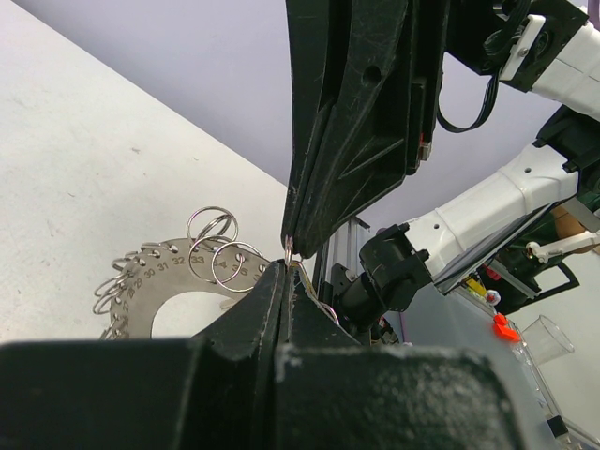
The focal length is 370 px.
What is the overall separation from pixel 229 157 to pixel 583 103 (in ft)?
1.71

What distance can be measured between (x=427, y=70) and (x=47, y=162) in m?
0.42

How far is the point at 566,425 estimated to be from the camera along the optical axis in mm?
650

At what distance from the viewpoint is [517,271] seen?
4.284 ft

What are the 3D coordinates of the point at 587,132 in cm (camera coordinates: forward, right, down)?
(40.2, 31.9, -10.6)

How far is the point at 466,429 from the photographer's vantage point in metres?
0.03

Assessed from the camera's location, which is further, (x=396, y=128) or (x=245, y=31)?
(x=245, y=31)

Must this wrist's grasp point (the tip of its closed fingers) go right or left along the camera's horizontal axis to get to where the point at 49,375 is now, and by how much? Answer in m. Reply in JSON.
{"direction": "left", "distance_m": 0.017}

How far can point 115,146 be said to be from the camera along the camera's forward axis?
0.51 m

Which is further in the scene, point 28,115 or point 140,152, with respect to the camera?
point 140,152

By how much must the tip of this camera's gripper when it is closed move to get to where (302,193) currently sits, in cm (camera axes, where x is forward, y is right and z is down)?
(1.3, 0.7, -3.3)

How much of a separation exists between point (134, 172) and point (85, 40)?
381 mm

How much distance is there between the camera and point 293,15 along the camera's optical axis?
6.37 inches

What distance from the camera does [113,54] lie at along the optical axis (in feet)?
2.25

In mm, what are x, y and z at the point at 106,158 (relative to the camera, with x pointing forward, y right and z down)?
(477, -250, -92)

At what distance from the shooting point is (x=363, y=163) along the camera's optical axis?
6.97 inches

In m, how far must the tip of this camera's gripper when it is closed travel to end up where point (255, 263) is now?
0.03

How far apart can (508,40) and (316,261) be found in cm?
42.5

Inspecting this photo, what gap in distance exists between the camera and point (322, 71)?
162 mm

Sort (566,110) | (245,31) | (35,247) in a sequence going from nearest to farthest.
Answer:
(35,247) → (566,110) → (245,31)

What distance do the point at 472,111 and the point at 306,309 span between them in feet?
2.23

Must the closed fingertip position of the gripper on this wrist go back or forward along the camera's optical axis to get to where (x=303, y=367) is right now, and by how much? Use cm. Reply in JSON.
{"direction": "back", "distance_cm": 11.7}

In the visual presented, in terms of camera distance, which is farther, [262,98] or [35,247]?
[262,98]

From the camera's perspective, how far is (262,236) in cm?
56.3

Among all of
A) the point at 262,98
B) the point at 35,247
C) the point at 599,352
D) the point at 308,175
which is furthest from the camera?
the point at 599,352

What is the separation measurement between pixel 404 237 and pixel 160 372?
1.498 feet

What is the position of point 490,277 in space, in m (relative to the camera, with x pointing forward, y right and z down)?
(1.345, 0.708, 0.179)
